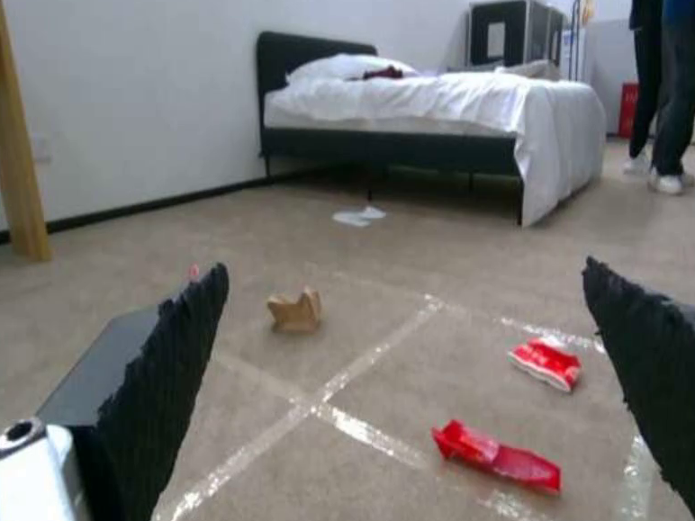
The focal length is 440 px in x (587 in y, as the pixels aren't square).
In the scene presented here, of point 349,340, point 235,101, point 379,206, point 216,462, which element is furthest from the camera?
point 235,101

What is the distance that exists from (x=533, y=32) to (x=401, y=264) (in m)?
4.579

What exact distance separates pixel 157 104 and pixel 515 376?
246.1 cm

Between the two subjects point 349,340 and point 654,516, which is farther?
point 349,340

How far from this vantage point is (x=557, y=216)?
2.284 m

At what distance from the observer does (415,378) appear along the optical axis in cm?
103.8

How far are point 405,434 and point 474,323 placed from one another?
0.499m

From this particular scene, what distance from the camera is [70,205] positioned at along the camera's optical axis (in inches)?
94.24

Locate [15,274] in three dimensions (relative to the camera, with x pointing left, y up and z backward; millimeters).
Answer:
(1316, -45, -1814)

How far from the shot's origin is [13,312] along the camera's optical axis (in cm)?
148.0

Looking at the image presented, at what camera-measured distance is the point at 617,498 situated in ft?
2.274

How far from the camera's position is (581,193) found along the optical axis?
9.177 ft

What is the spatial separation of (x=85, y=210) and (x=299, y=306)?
5.815 ft

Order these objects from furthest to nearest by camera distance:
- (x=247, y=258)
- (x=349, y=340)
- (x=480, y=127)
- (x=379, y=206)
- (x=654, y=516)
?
(x=379, y=206)
(x=480, y=127)
(x=247, y=258)
(x=349, y=340)
(x=654, y=516)

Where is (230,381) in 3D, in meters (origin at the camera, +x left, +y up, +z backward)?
(0.279, -0.218, -1.067)

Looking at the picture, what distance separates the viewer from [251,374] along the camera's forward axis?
1.094 meters

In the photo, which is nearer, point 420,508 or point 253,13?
point 420,508

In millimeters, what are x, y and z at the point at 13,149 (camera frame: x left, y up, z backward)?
(1374, 341, -1896)

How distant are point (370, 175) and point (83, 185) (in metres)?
1.760

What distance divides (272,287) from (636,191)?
8.330 feet

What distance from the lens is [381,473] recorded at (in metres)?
0.776

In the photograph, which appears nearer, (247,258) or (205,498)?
(205,498)

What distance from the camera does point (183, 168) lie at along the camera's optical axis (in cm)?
286.7
